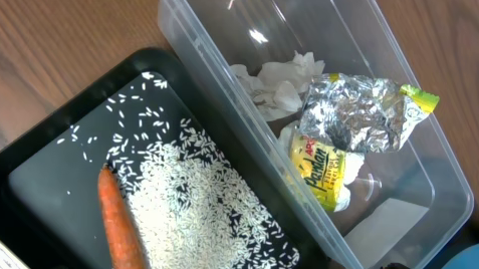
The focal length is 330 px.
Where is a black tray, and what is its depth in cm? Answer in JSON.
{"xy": [37, 242], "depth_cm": 27.1}
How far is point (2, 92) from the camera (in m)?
0.262
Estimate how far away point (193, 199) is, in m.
0.309
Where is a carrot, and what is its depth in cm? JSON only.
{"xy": [125, 246], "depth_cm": 27.2}
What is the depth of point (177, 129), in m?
0.301
